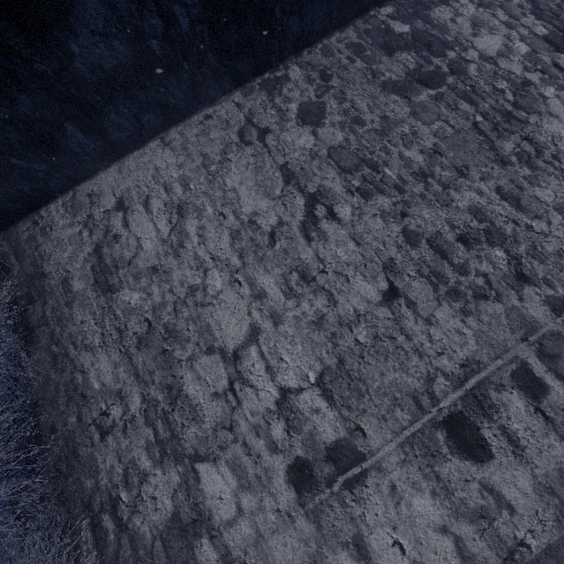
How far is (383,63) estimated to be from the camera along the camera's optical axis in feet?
8.02

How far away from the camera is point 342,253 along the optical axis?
2.01 metres

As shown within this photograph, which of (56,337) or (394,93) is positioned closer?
(56,337)

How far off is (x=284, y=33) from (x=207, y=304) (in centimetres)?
239

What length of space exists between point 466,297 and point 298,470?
1.49 meters

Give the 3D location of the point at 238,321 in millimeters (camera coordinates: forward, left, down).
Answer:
(1976, 303, 278)

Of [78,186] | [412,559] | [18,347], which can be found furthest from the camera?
[78,186]

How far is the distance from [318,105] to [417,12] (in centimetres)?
131

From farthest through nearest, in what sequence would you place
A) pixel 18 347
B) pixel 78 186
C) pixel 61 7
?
pixel 78 186
pixel 18 347
pixel 61 7

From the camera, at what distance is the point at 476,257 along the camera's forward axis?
1881 millimetres

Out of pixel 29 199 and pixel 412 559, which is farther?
pixel 29 199

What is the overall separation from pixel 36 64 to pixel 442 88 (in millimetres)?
2899

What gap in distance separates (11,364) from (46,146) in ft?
5.37

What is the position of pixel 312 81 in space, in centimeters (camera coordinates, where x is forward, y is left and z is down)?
(250, -27, -177)

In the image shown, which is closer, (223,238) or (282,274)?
(282,274)

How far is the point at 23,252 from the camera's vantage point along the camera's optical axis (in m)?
2.40

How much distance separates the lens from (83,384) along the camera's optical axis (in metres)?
2.00

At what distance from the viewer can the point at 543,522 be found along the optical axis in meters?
1.46

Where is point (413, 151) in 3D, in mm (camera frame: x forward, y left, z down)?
(2167, -1008, -1001)

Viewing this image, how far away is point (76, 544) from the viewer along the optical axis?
1720mm

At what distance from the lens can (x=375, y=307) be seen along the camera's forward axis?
1.88m

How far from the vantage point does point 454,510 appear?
152cm

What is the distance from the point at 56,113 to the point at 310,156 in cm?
188
